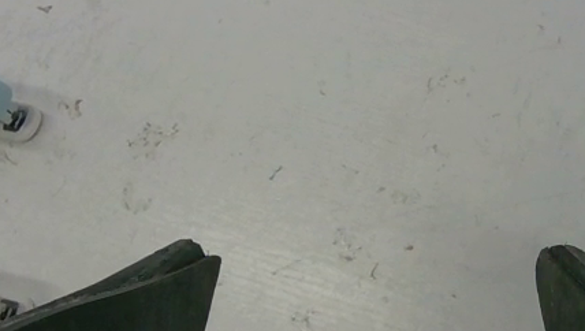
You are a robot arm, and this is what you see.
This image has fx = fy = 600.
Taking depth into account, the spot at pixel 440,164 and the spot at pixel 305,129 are 10 centimeters apart.
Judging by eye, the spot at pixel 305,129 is 43 centimeters from the camera.
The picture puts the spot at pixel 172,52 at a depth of 48 centimeters.
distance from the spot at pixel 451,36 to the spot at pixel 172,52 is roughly 21 centimeters
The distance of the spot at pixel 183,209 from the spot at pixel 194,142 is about 5 centimeters.
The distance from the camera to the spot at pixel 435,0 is 45 centimeters.
